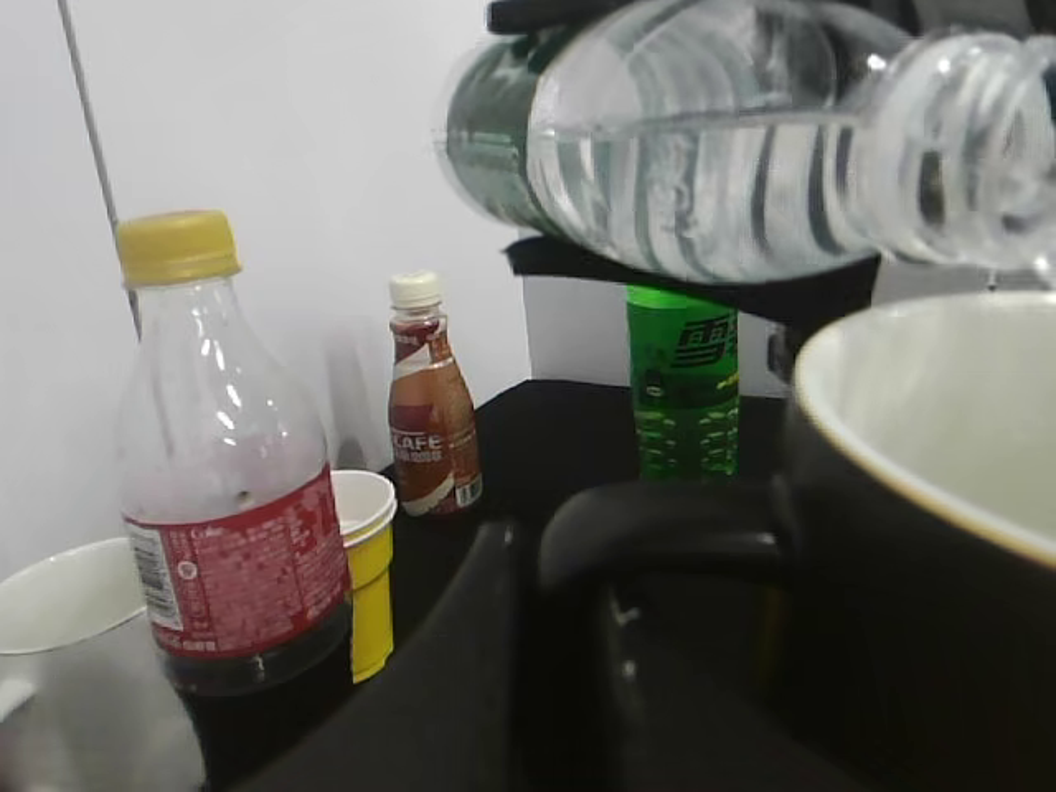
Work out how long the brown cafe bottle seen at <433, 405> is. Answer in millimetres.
About 158 millimetres, I think.
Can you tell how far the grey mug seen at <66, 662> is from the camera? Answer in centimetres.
The depth is 30.1 centimetres.
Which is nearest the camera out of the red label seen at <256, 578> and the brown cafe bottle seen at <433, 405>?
The red label, by the look of it.
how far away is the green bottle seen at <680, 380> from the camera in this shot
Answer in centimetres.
That's 45.6 centimetres.
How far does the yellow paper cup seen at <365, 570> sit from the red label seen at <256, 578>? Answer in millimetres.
142 millimetres or so.
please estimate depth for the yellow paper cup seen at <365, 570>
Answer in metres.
I'd estimate 0.374 metres.
